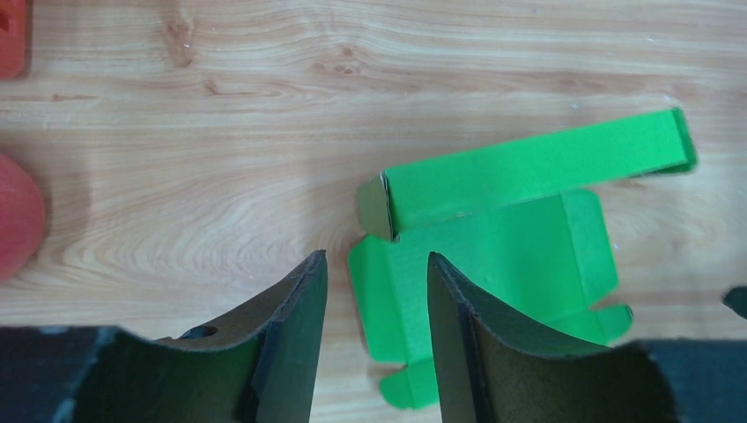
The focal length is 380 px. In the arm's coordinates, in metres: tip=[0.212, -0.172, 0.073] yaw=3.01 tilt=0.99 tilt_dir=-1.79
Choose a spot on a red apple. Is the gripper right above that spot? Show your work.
Red apple: at (22, 203)
Going straight down, the gripper lands at: (360, 256)
Gap right in the image ≈ -0.147 m
Gap up in the image ≈ 0.021 m
Image right, in the arm's axes = (cos(yaw), sin(yaw)) = (cos(3.01), sin(3.01)) = (-0.991, 0.131)
Image up, in the arm's axes = (-sin(yaw), cos(yaw)) = (-0.131, -0.991)
Move = gap right × image right + gap up × image up = -0.147 × (-0.991, 0.131) + 0.021 × (-0.131, -0.991) = (0.143, -0.040) m
Target = tip + move = (0.212, -0.172) + (0.143, -0.040) = (0.355, -0.212) m
Distance to move = √(0.143² + (-0.040)²) = 0.148 m
Lined up (within 0.02 m)? 0.148 ≥ 0.02, so no
